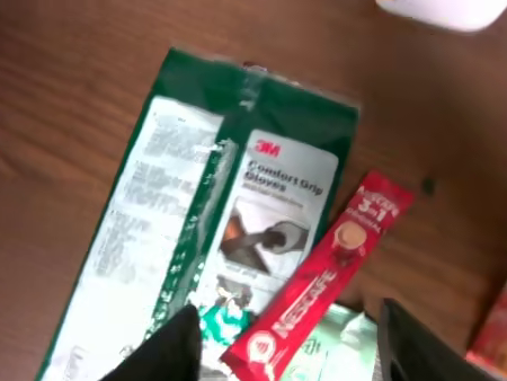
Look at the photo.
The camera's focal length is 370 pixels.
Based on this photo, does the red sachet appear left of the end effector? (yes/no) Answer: Yes
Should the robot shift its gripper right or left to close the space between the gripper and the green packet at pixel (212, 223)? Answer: left
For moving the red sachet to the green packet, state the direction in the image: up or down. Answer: up
